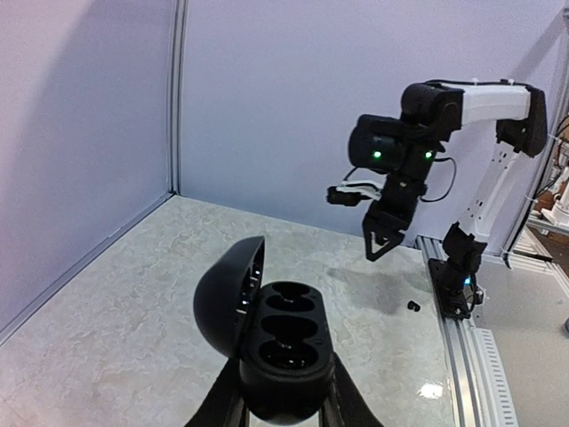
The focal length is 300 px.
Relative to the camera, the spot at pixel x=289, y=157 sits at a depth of 78.4 cm.
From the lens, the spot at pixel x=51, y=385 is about 29.0 cm away.
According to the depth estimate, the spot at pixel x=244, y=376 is 6.6 cm from the camera.
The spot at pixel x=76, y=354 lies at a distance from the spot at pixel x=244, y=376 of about 45.1 cm.
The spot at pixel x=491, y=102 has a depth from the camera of 35.8 cm.
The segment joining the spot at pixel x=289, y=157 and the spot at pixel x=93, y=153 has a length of 47.9 cm.
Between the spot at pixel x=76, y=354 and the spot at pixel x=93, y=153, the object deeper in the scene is the spot at pixel x=93, y=153.
